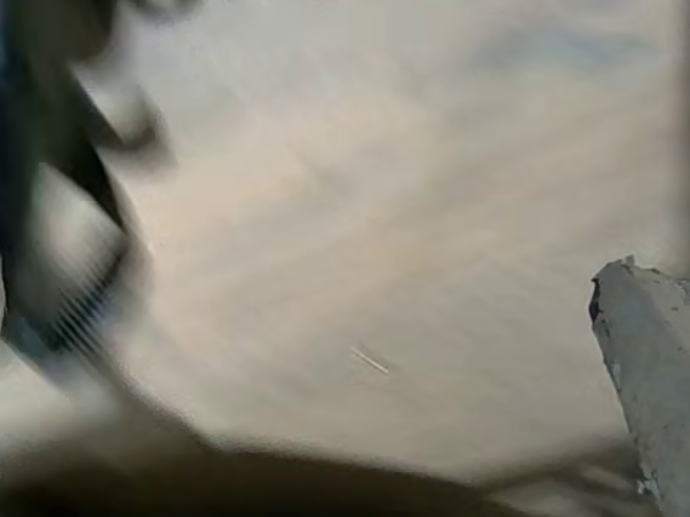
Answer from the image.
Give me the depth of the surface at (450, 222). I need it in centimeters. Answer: Somewhere near 38.0 centimeters.
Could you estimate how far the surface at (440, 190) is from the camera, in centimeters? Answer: 36.6 centimeters, roughly.
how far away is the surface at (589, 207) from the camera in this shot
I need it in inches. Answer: Approximately 15.3 inches.
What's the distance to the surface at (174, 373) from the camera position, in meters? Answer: Somewhere near 0.420 meters.
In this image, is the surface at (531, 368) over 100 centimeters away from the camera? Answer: no
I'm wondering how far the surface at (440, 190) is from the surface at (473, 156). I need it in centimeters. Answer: approx 2.1 centimeters
